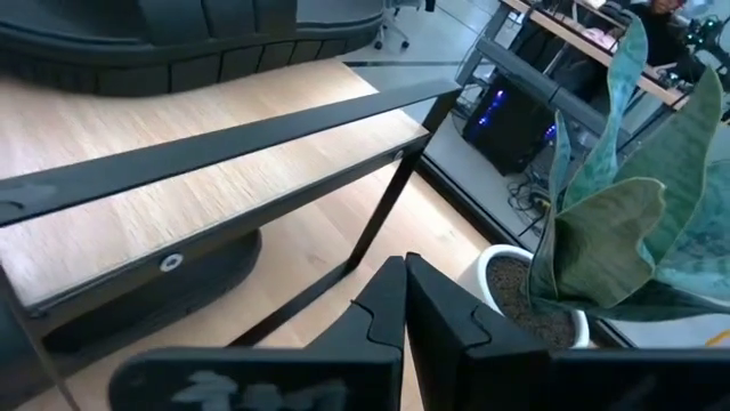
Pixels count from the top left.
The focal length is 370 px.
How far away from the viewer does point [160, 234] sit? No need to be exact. 0.11 m
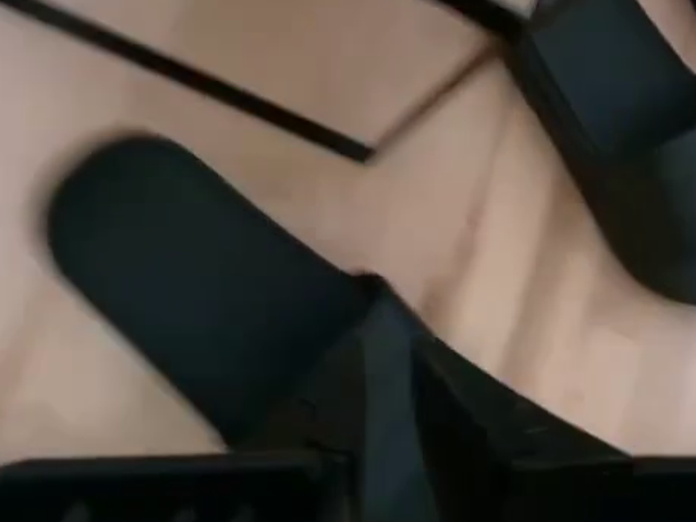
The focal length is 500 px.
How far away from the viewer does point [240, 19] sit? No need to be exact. 0.26 m
